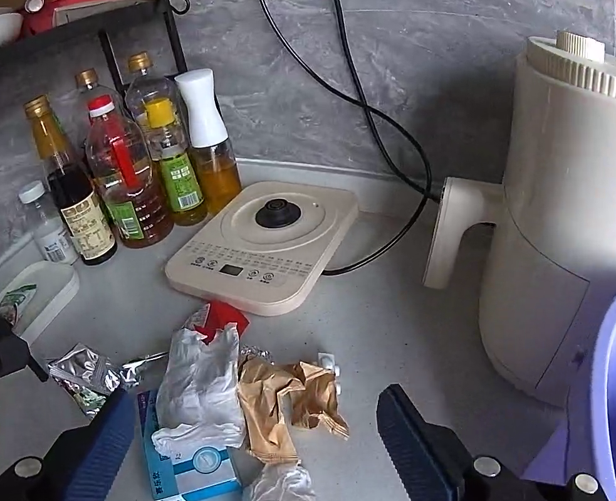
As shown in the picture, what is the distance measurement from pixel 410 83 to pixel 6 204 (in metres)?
0.572

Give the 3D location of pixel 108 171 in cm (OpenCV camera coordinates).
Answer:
(-25.6, -10.9, 44.7)

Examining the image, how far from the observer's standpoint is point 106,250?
494 millimetres

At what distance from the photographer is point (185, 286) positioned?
39.9 cm

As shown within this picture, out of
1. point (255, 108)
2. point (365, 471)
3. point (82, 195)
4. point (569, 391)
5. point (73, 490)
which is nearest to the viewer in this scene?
point (73, 490)

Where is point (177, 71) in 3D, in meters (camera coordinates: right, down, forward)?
(-0.186, -0.274, 0.511)

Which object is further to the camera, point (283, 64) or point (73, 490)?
point (283, 64)

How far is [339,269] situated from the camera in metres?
0.414

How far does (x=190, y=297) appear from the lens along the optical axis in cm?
41.9

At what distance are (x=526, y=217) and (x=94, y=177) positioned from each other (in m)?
0.494

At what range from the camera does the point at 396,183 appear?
1.582 feet

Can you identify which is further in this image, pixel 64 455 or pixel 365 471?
pixel 365 471

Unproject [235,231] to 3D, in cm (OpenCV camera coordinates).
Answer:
(-8.8, -2.4, 46.8)

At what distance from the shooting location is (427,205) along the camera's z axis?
1.544ft

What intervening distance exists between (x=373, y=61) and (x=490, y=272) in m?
0.268

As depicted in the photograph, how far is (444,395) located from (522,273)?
0.122 meters

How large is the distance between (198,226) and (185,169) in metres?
0.086

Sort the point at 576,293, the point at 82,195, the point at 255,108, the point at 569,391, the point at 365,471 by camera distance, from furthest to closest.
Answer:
the point at 255,108 → the point at 82,195 → the point at 365,471 → the point at 576,293 → the point at 569,391

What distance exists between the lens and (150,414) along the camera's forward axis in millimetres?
274

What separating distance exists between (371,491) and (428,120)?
0.387m

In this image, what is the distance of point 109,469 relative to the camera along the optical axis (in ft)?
0.254

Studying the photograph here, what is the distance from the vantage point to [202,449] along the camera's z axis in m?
0.247

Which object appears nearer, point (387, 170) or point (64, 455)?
point (64, 455)
